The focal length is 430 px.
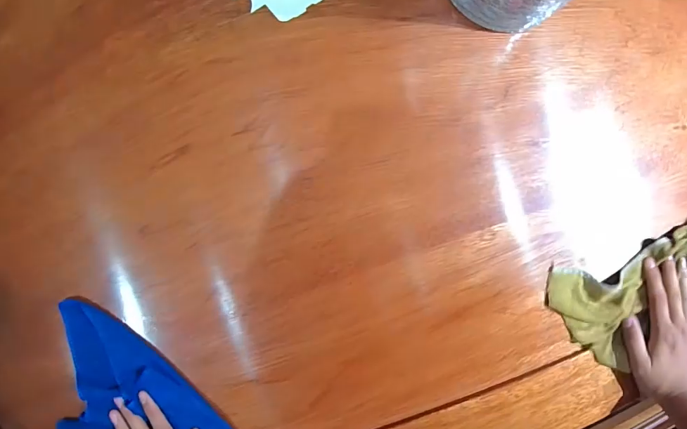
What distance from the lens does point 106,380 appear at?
36.0 cm

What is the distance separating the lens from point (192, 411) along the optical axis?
0.359 m

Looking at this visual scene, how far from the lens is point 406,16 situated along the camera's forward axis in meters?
0.375

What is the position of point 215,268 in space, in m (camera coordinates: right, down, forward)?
(-0.116, 0.044, 0.373)

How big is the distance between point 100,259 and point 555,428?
1.625ft

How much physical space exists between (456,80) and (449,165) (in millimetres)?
81

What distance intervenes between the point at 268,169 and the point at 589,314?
0.336m

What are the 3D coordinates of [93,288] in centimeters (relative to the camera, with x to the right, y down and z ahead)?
(-25.2, 5.9, 37.1)

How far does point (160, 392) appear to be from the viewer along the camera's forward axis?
0.359m

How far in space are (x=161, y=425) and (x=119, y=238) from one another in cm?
17.5

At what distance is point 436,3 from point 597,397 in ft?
1.466

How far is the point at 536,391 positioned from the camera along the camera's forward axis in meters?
0.377

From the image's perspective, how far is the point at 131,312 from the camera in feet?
1.211

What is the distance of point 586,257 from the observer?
1.241ft

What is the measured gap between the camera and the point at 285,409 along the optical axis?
369 mm

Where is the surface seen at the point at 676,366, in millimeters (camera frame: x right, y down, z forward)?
(342, 152, 331)

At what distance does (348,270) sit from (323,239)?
0.034 meters

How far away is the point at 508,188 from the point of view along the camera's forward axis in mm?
377
